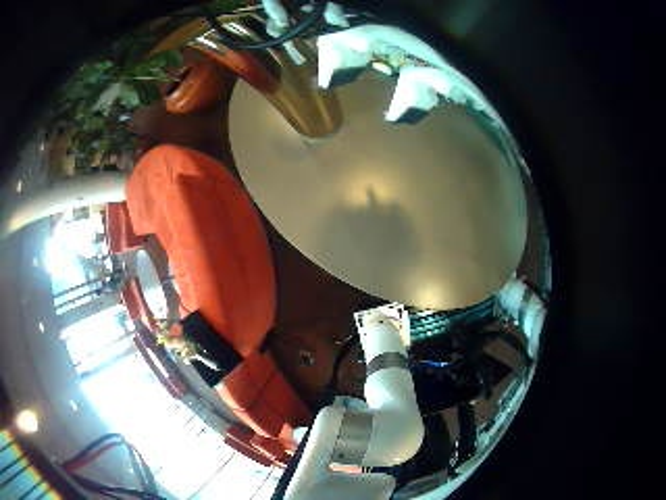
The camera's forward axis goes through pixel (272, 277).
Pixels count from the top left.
[INFO] the spot at pixel <205, 251> distance from viewpoint: 67.8 cm
[INFO] nearest pick (the spot at pixel <346, 261>, the spot at pixel <265, 398>): the spot at pixel <346, 261>
[INFO] distance from camera to the spot at pixel <198, 215>: 65.9 cm
[INFO] closer one (the spot at pixel <173, 394>, the spot at pixel <223, 396>): the spot at pixel <223, 396>
[INFO] depth to the spot at pixel <136, 284>: 224.0 cm
[INFO] direct distance the spot at pixel <198, 215>–the spot at pixel <205, 251>: 17.3 cm
